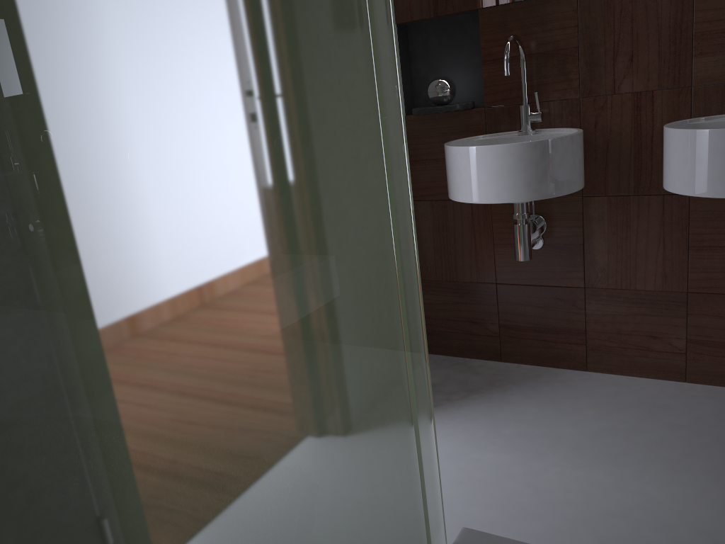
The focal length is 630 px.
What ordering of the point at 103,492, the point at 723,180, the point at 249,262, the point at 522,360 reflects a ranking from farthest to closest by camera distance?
the point at 522,360 > the point at 723,180 > the point at 249,262 > the point at 103,492

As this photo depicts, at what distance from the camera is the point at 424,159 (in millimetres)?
2325

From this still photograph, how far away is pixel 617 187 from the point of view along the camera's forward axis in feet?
6.62

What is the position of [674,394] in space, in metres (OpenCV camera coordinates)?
(1.01, 0.40, 2.03)

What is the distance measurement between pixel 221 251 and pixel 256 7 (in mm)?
194

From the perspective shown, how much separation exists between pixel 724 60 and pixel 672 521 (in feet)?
4.13

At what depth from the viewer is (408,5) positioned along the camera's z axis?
2187 mm

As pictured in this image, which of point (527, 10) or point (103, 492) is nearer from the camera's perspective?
point (103, 492)

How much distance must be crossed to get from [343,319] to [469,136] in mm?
1730

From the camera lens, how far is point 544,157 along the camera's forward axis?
175 centimetres

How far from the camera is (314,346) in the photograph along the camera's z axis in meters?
0.57

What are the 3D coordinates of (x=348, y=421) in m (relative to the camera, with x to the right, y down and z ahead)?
(-0.01, 0.15, 0.63)

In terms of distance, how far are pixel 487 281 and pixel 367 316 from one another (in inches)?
68.9

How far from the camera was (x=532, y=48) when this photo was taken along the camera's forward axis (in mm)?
2024

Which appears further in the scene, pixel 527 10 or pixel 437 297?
pixel 437 297

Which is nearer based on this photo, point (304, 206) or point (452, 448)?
point (304, 206)

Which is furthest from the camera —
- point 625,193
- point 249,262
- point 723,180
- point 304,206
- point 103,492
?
point 625,193

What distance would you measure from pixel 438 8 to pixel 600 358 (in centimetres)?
133

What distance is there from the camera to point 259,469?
51 cm

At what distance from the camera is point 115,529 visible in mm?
394

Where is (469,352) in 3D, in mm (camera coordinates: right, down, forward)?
(419, 316, 2472)

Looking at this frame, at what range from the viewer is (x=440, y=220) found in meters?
2.37

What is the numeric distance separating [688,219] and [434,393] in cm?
100
